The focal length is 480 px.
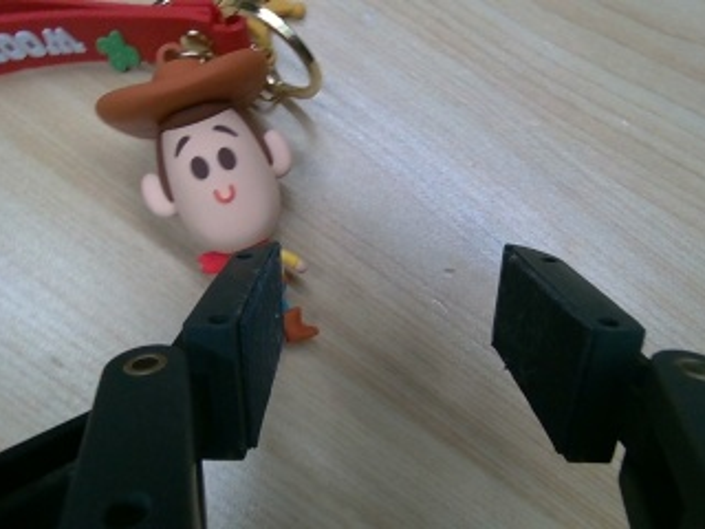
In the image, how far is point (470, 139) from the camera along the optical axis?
13.8 centimetres

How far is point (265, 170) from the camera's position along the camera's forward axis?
0.11 m

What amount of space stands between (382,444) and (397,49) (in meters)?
0.11

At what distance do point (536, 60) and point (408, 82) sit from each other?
4.1 centimetres

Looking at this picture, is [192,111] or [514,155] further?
[514,155]

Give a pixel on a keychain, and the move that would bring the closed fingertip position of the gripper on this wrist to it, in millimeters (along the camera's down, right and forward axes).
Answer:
(217,184), offset (-24, -39, -6)

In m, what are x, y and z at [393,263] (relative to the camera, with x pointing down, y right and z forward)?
(0.000, 0.011, 0.130)

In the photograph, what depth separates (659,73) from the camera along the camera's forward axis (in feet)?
0.48

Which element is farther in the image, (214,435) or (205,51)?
(205,51)

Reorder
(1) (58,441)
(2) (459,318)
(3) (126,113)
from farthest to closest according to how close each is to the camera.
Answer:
(2) (459,318)
(3) (126,113)
(1) (58,441)

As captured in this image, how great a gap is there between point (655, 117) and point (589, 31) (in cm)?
3.3

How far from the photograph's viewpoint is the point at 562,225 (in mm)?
136

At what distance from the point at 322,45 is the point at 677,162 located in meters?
0.11

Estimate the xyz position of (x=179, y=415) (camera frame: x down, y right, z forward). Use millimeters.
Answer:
(18, -21, 57)

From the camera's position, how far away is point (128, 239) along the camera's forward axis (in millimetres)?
125

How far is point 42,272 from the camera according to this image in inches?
4.80

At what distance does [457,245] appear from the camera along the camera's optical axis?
13.3 centimetres

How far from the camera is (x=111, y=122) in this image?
0.11 m
